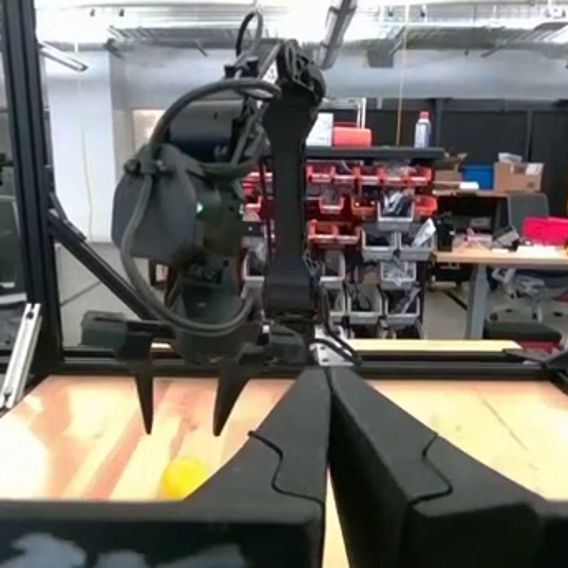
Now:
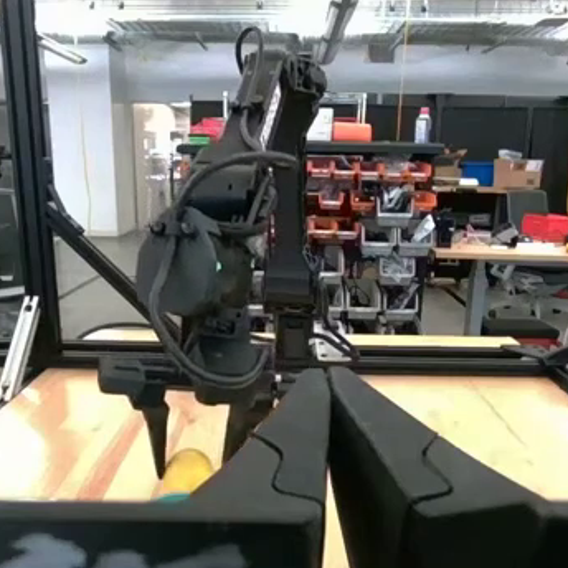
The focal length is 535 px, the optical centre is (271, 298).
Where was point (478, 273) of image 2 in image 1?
[479, 276]
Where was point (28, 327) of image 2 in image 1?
[30, 334]
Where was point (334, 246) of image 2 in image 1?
[335, 251]
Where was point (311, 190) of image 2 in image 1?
[311, 195]
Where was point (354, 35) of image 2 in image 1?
[353, 40]
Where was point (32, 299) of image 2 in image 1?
[33, 306]
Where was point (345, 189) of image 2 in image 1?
[346, 193]
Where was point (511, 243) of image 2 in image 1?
[511, 246]
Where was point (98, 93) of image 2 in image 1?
[99, 100]
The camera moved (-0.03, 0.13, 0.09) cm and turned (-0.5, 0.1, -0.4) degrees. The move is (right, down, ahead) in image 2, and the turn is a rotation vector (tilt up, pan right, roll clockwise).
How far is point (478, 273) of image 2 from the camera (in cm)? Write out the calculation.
Same point in image 1: (479, 276)
Lens distortion: small
Without the rotation = (479, 276) rotated by (0.5, -0.1, 0.4) degrees = (478, 273)
Disparity in x = 478 - 478 = 0 px, too small to triangulate
Estimated depth ≈ 285.5 cm
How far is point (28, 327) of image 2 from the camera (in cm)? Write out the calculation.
Same point in image 1: (30, 334)
Lens distortion: small
Without the rotation = (30, 334) rotated by (0.5, -0.1, 0.4) degrees = (29, 328)
Disparity in x = 29 - 28 = 1 px, too small to triangulate
Estimated depth ≈ 72.0 cm
